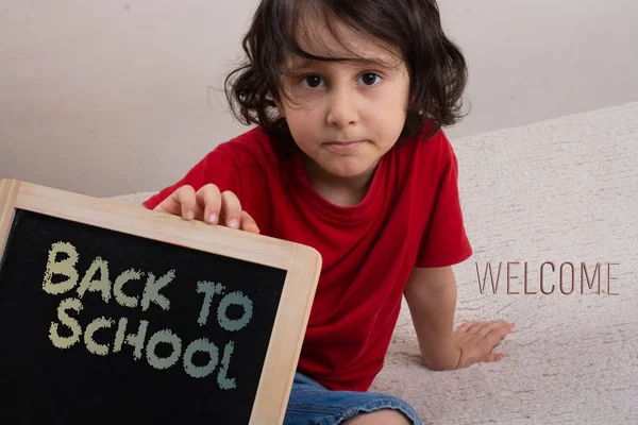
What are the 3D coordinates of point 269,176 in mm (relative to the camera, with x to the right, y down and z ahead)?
(-64, -46, 1093)

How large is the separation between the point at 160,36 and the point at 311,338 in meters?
1.22

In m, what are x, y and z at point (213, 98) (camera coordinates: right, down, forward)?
(-0.28, -0.30, 2.21)

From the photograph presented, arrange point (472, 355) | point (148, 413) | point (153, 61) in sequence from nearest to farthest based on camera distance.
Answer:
point (148, 413) < point (472, 355) < point (153, 61)

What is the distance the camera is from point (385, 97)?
977 mm

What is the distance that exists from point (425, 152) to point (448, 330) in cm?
29

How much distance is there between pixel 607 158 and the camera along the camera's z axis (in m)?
1.66

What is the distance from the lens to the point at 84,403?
0.82 metres

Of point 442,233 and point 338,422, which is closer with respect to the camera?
point 338,422

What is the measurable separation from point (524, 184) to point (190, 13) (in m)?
0.96

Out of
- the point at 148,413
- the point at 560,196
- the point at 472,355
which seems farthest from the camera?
the point at 560,196

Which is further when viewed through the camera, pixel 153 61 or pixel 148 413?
pixel 153 61

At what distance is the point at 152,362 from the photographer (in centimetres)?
82

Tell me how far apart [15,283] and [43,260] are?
3 cm

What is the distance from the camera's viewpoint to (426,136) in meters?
1.15

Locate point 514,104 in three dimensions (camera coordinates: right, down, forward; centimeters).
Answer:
(56, -31, 244)

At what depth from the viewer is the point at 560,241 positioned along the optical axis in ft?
5.08

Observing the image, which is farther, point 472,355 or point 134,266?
point 472,355

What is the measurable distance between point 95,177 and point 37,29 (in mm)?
393

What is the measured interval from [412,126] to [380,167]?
0.23 feet

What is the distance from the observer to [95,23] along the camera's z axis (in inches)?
81.2

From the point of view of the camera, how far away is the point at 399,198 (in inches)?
44.2

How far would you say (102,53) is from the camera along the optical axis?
209cm
